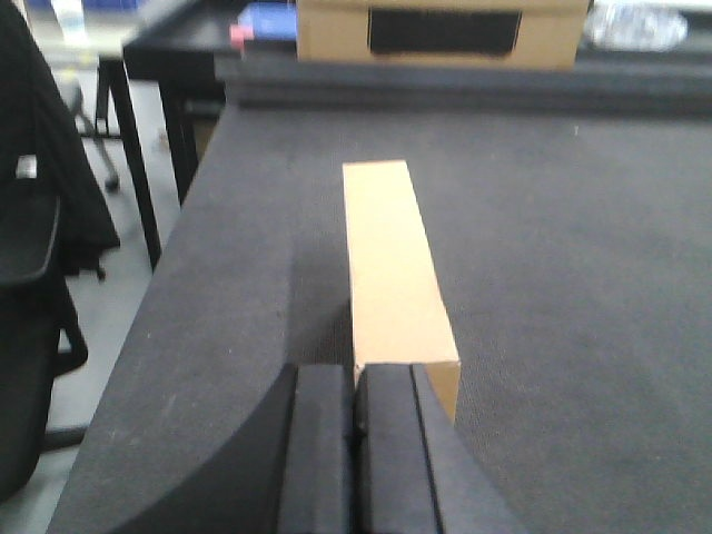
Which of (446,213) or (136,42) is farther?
(136,42)

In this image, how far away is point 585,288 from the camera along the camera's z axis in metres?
0.569

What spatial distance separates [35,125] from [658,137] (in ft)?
3.343

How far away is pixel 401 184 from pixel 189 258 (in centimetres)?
27.1

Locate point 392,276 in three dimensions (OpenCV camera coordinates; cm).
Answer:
(3.1, 1.9, 33.4)

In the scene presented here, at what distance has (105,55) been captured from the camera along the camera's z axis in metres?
1.284

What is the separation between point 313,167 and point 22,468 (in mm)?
591

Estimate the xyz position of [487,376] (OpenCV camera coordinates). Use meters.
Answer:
(0.123, 0.112, 0.465)

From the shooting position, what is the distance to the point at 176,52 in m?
1.270

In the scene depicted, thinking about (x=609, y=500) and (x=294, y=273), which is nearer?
(x=609, y=500)

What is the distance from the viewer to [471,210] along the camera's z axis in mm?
681

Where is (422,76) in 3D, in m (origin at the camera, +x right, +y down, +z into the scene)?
(0.132, -0.278, 0.906)

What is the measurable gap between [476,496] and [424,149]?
2.535 feet

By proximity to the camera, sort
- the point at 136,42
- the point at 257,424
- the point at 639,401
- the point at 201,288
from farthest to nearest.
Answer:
1. the point at 136,42
2. the point at 201,288
3. the point at 639,401
4. the point at 257,424

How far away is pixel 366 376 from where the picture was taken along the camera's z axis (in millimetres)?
100

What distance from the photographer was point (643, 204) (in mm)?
714

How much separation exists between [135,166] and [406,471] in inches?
58.49

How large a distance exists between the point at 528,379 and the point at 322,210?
1.034 ft

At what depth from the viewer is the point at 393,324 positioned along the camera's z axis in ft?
0.983

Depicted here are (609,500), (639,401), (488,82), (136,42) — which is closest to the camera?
(609,500)

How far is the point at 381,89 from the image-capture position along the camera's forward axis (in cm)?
92.2

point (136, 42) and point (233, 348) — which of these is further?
point (136, 42)

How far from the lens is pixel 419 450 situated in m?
0.084
